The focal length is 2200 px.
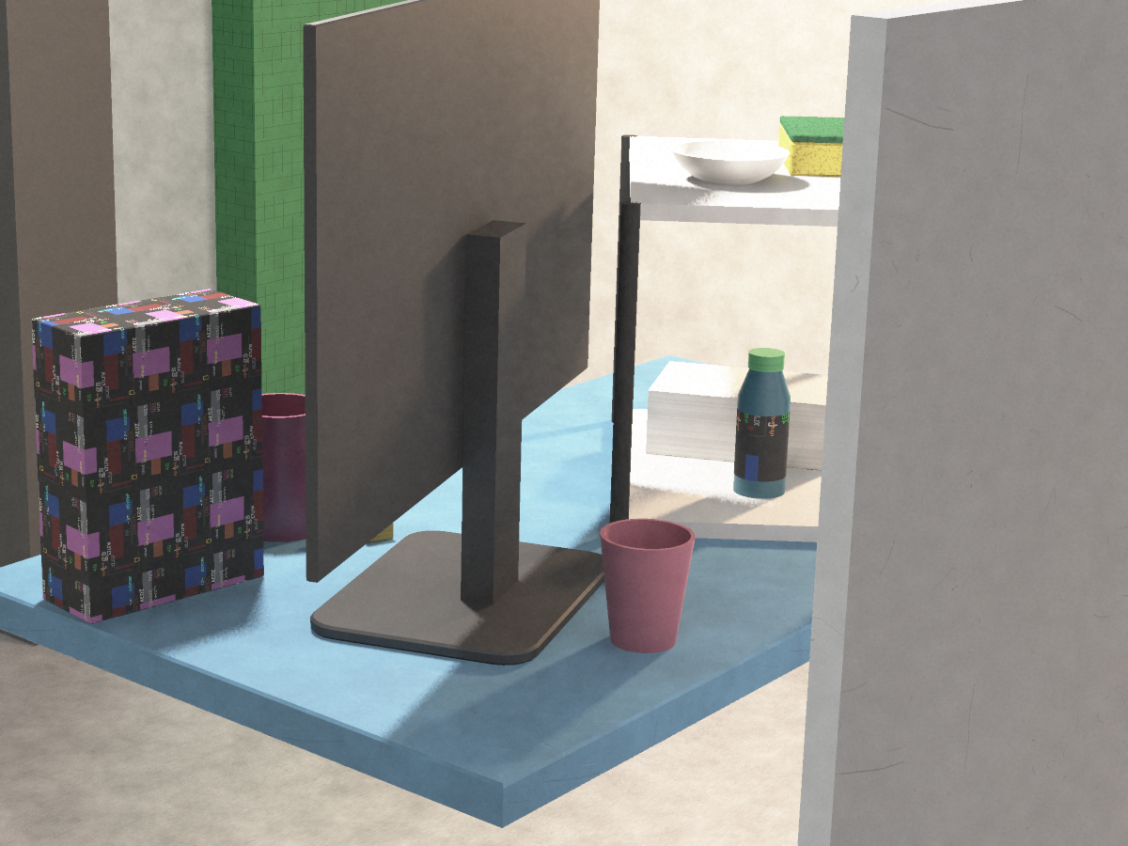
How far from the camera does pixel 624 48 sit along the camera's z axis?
404.1 centimetres

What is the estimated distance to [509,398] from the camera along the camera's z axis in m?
1.57

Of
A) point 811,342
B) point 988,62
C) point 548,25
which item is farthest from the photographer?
point 811,342

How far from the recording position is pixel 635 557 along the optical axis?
4.952 ft

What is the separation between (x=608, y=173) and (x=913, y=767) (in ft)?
9.69

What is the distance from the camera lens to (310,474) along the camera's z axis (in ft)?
4.36

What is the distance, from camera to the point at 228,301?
1.61m

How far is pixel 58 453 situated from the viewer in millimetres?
1549

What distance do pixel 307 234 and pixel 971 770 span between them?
1.645 ft

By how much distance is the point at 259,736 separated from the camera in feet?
9.95

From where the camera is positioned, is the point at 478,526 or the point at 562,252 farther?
the point at 562,252

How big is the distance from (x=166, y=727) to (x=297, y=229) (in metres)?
1.17

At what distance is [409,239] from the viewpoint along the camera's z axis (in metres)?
1.42

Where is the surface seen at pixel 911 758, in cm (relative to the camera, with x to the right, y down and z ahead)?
(19.4, 18.7, 123.3)

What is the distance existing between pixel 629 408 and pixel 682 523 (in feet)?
0.35

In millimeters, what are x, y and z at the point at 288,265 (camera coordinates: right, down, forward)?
(-491, -280, 3926)

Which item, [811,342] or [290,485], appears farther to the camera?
[811,342]
